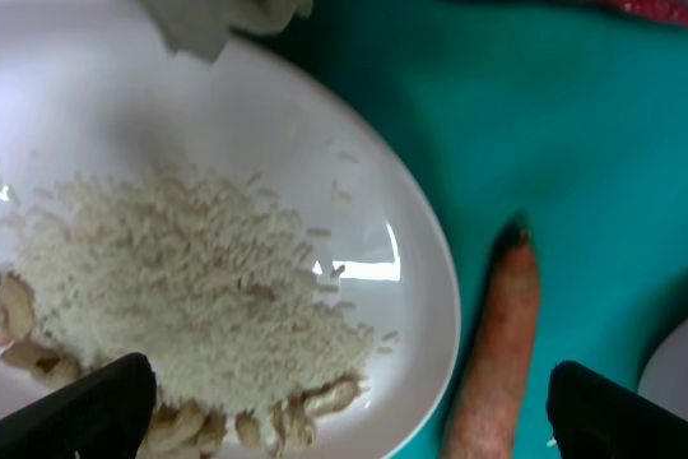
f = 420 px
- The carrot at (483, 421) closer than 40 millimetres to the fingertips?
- no
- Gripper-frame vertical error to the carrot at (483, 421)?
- down 50 millimetres
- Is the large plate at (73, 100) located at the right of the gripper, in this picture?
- no
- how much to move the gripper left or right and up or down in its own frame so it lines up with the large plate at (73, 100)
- left 75 millimetres; up 55 millimetres
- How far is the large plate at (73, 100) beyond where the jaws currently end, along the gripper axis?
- 44 millimetres
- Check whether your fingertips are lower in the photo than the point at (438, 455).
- no
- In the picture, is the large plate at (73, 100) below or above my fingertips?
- above
